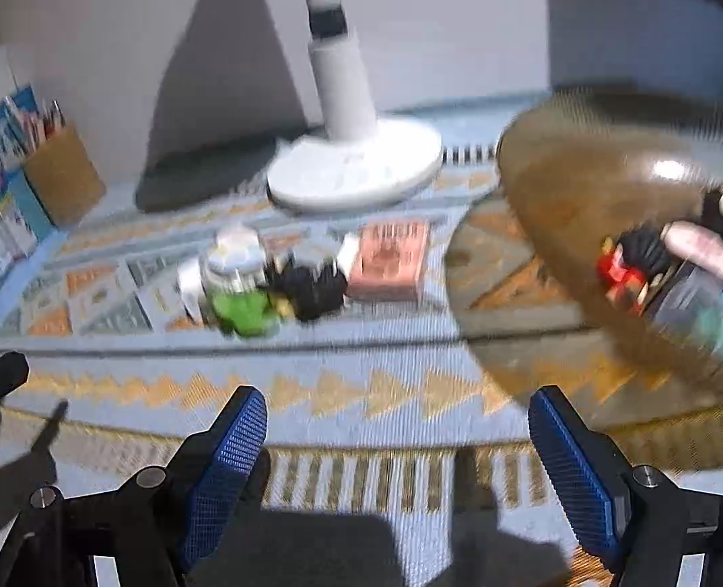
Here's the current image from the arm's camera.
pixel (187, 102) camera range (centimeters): 43
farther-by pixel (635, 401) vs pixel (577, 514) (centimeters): 8
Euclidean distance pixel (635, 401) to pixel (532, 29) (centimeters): 36
